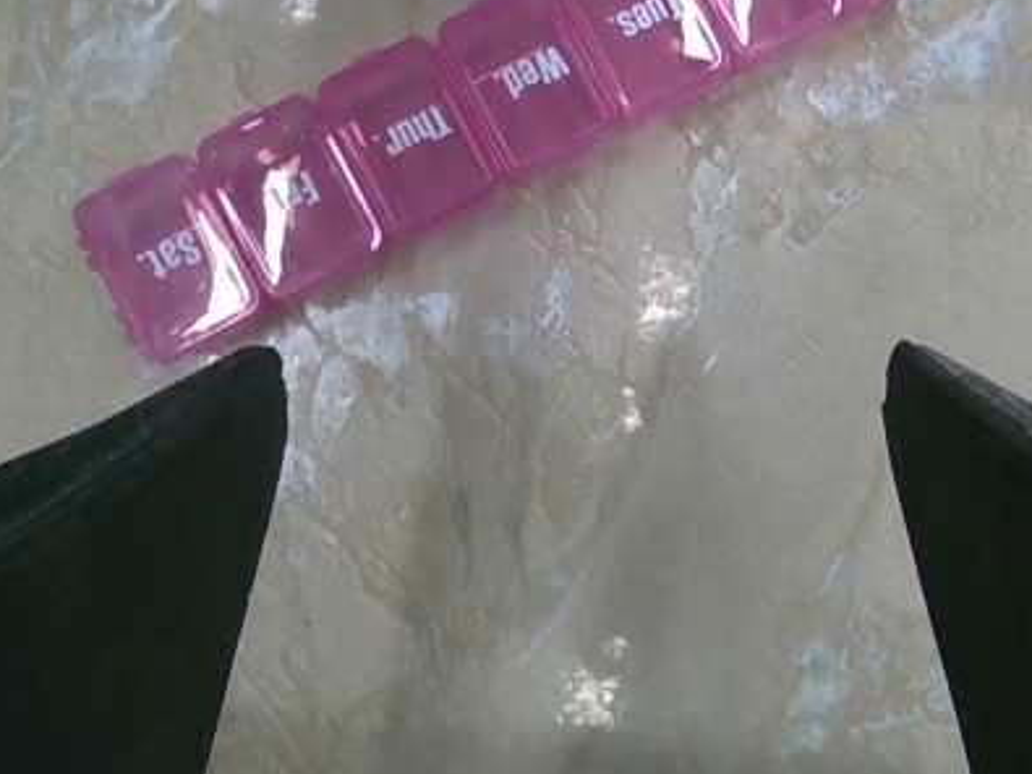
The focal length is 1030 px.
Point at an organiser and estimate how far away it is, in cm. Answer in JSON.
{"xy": [291, 202], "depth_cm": 21.7}
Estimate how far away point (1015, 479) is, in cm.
10.2
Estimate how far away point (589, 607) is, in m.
0.24
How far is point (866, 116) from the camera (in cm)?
25.2
